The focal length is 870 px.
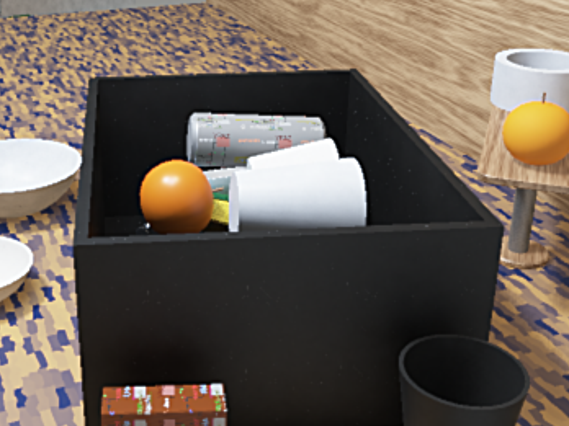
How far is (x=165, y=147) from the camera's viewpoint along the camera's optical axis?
3.185ft

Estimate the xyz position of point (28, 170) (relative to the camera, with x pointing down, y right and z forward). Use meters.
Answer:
(-0.053, -0.324, 1.069)

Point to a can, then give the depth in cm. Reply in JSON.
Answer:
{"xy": [246, 137], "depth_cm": 84.7}

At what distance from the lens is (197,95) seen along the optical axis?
37.43 inches

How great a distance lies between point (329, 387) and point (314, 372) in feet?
0.06

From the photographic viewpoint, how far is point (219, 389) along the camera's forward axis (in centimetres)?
60.1

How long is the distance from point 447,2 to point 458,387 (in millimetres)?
689

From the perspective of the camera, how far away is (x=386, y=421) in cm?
68.5

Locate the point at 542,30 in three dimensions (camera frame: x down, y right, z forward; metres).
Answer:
(-0.215, 0.298, 1.042)

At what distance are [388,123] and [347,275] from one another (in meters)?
0.26

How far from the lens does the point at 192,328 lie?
620mm

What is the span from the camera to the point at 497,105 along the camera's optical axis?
96.5 cm

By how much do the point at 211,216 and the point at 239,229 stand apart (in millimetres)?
76

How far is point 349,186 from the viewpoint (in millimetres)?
697

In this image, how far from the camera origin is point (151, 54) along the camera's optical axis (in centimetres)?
165.6
